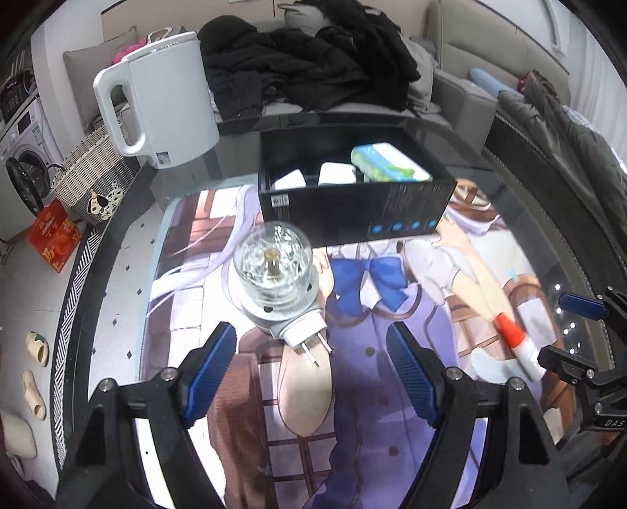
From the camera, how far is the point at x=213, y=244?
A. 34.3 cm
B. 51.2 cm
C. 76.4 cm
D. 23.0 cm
D

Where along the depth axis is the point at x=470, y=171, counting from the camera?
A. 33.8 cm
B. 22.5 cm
A

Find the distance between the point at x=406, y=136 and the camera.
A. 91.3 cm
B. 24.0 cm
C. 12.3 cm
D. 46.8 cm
B

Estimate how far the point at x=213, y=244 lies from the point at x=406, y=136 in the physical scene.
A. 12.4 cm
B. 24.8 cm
B

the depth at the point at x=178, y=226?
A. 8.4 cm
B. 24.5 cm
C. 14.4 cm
B

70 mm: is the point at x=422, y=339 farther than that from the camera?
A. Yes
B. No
A

